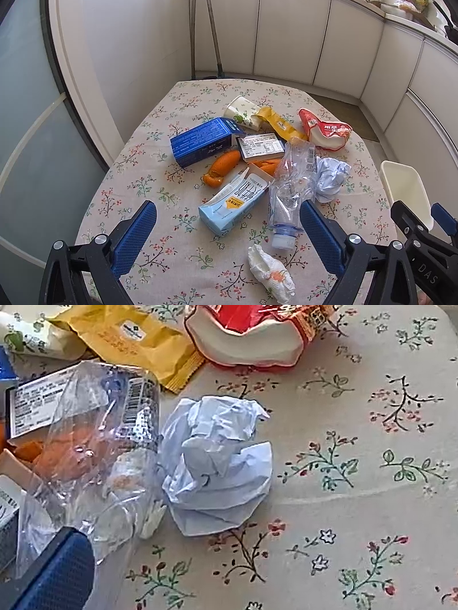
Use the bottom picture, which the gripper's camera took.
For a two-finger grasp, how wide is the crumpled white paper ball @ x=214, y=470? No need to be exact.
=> 3 in
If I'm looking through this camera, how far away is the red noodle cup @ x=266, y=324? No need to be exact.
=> 13 in
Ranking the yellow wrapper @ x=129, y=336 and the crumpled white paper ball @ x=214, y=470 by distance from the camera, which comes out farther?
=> the yellow wrapper
